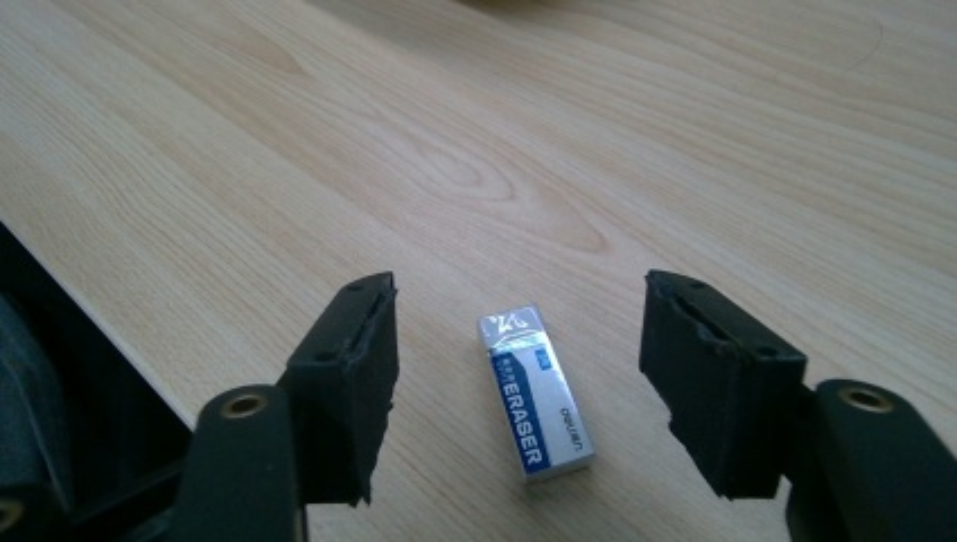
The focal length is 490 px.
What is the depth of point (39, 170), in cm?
18.9
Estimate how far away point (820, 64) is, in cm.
20.7
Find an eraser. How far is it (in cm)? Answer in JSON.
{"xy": [554, 443], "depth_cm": 11.7}
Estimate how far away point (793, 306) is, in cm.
14.6
